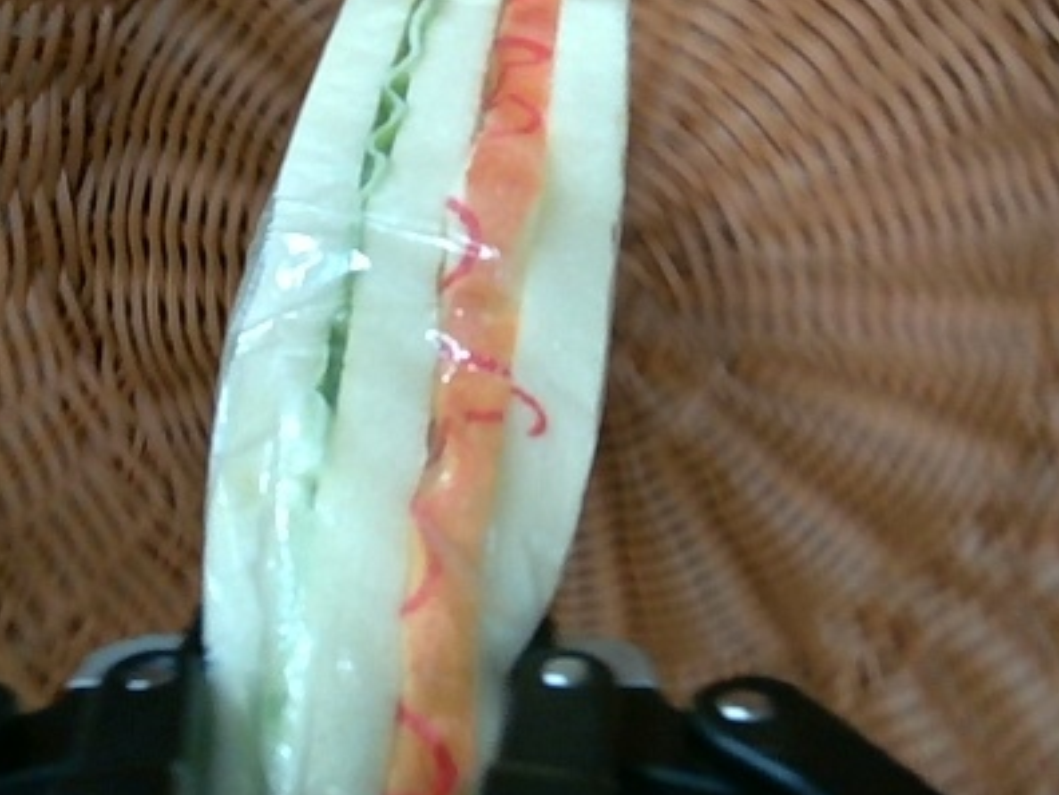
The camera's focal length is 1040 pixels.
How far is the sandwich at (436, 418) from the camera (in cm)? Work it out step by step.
Real span ≈ 5.0 cm
Endpoints: (217, 395), (594, 435)
Span in pixels = √((594 − 217)² + (435 − 395)²) = 379 px
Depth = focal length × real span / span in pixels = 1040 × 5.0 / 379 = 13.7 cm
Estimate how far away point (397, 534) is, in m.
0.126
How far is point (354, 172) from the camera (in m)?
0.146
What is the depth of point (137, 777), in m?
0.093
